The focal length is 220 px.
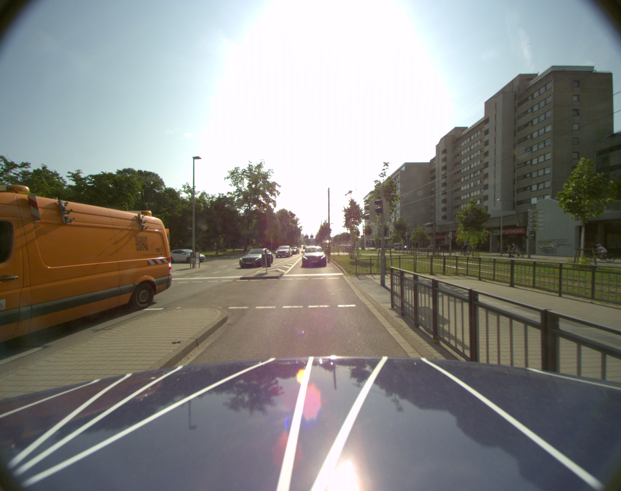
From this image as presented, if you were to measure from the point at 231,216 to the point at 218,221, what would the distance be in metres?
2.48

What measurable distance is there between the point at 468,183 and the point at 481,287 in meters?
73.4

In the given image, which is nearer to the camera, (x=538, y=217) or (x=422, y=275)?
(x=422, y=275)

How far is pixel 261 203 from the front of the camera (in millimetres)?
47635

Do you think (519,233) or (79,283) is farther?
(519,233)

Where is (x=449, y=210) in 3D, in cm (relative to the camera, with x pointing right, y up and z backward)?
(4582, 1252, -7271)

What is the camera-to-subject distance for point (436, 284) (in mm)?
8589

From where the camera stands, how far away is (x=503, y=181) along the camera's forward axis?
5081cm

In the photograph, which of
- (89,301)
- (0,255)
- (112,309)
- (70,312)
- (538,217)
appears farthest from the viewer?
(538,217)

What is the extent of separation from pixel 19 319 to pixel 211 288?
5731 mm

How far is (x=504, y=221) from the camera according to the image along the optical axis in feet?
126

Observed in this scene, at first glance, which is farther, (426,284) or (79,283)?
(426,284)

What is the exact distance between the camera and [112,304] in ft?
16.0

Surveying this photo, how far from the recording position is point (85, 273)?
170 inches

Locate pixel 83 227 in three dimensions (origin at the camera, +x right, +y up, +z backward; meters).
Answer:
(-4.62, 0.42, -4.41)

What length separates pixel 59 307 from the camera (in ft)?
12.8

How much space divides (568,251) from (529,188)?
25643mm

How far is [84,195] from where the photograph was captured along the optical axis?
1774 cm

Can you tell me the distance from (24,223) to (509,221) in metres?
51.5

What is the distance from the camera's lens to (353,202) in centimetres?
2218

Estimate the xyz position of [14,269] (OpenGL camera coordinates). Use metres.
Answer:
(-4.56, -0.33, -3.35)

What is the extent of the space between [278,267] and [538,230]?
4045cm

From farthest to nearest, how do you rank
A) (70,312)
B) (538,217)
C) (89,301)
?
(538,217)
(89,301)
(70,312)
